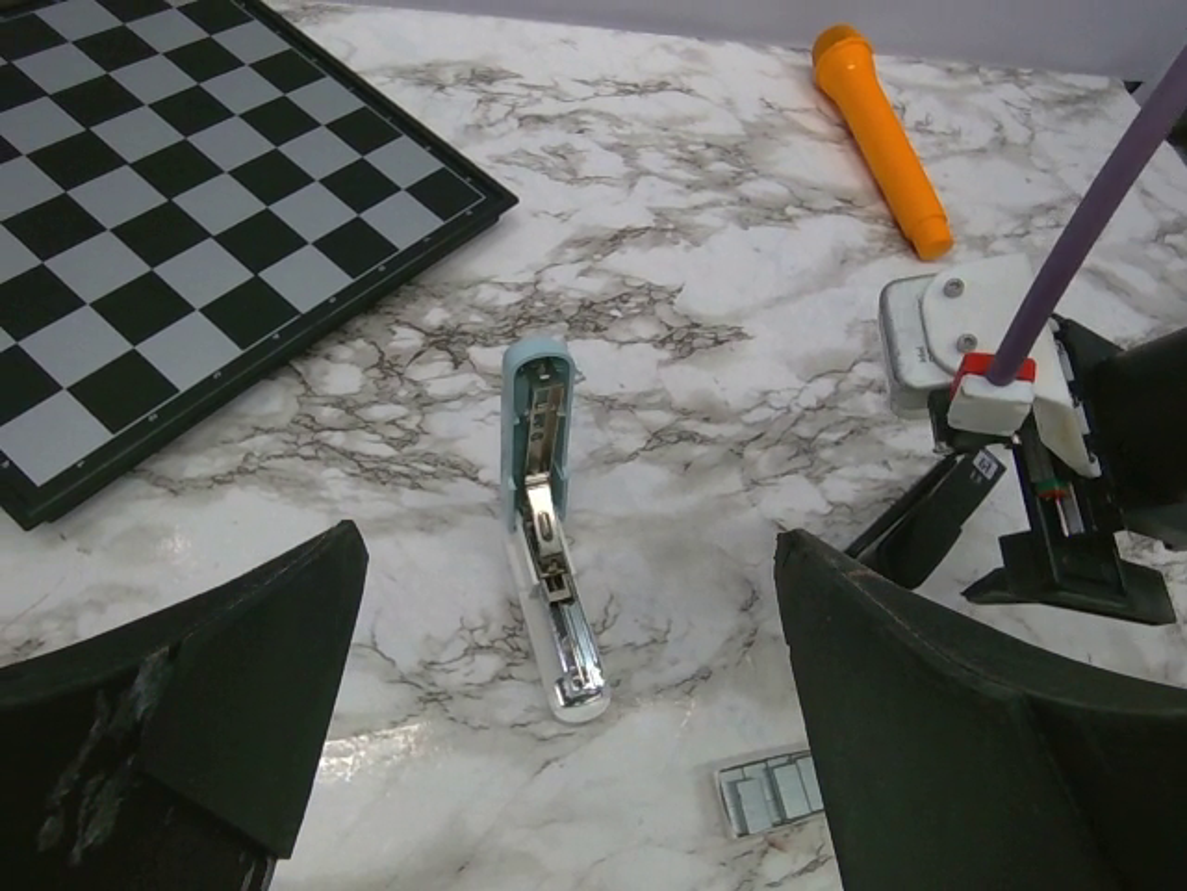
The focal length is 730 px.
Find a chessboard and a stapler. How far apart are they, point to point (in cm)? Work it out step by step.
Chessboard: pixel (216, 195), depth: about 41.1 cm
Stapler: pixel (538, 366), depth: about 30.0 cm
Offset in the image plane: about 22.4 cm
Depth offset = 41.1 - 30.0 = 11.1 cm
Total distance = sqrt(offset in the image plane^2 + depth offset^2) = sqrt(22.4^2 + 11.1^2) = 25.0 cm
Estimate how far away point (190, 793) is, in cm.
8.6
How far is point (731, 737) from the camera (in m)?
0.350
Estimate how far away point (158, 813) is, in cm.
8.0
